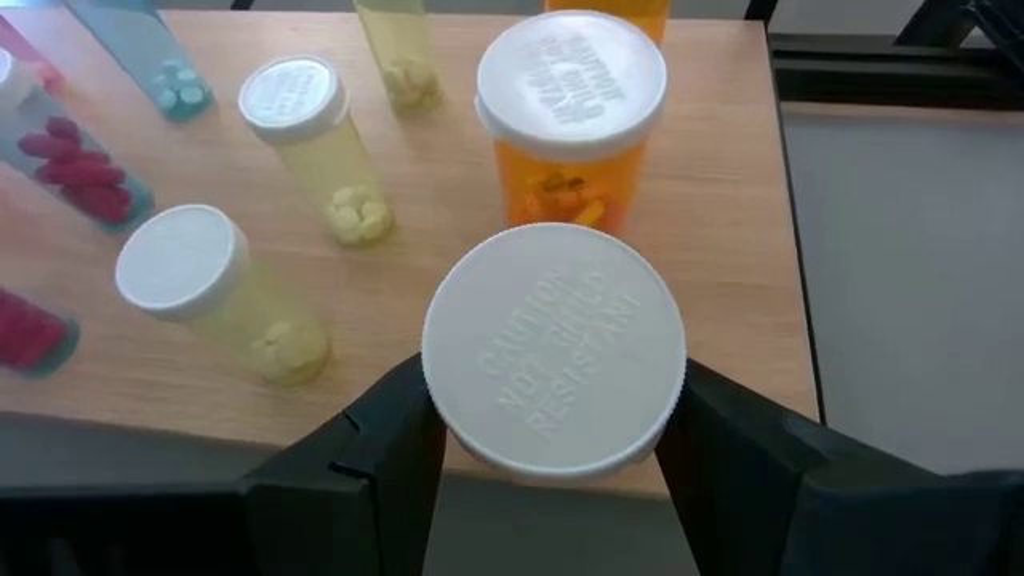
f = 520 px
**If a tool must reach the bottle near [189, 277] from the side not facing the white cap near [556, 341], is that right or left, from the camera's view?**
left

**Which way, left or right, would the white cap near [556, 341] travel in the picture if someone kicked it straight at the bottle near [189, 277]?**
left

